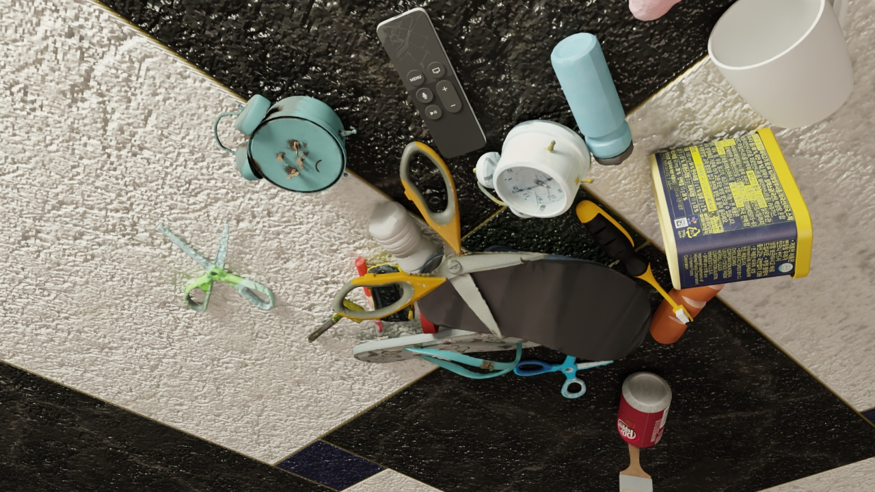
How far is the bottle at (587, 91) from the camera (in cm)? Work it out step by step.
Edge pixels: (569, 36), (620, 163)
True size parallel to the image plane ≈ 11.9 cm
Size in the image = √((620 − 569)² + (163 − 36)²) = 137 px
Focal length ≈ 630 px
Distance = focal length × true size ÷ size in the image = 630 × 11.9 ÷ 137 = 54.7 cm
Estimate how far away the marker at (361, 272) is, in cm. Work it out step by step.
Edge pixels: (359, 257), (381, 336)
True size parallel to the image plane ≈ 10.1 cm
Size in the image = √((381 − 359)² + (336 − 257)²) = 82 px
Distance = focal length × true size ÷ size in the image = 630 × 10.1 ÷ 82 = 77.6 cm
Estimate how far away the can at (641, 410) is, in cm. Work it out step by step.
Edge pixels: (644, 371), (644, 448)
True size parallel to the image plane ≈ 10.6 cm
Size in the image = 448 − 371 = 77 px
Distance = focal length × true size ÷ size in the image = 630 × 10.6 ÷ 77 = 86.7 cm
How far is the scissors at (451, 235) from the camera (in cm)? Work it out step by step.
Edge pixels: (422, 143), (335, 318)
True size parallel to the image plane ≈ 19.6 cm
Size in the image = √((422 − 335)² + (318 − 143)²) = 195 px
Distance = focal length × true size ÷ size in the image = 630 × 19.6 ÷ 195 = 63.3 cm
